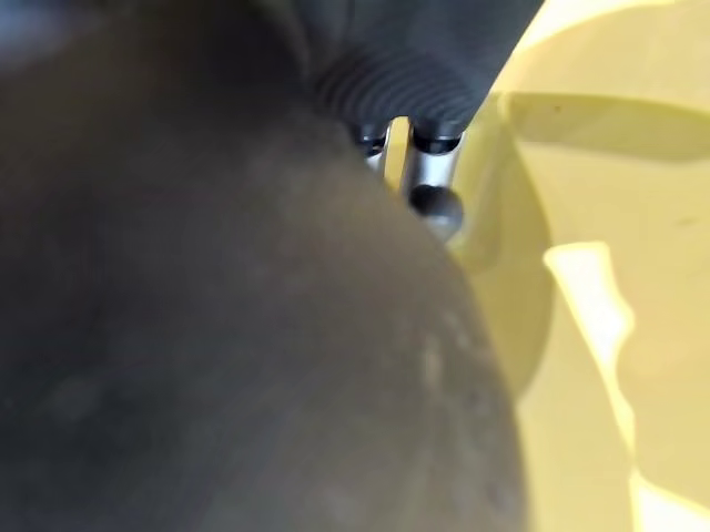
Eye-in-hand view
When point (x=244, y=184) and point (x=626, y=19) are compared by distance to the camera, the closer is point (x=244, y=184).
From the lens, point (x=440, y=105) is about 7 cm away.
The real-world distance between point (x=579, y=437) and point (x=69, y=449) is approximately 12 cm.
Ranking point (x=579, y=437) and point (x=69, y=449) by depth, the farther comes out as point (x=579, y=437).
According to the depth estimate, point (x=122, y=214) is 5 cm from the camera.
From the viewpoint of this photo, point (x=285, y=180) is 6 cm away.
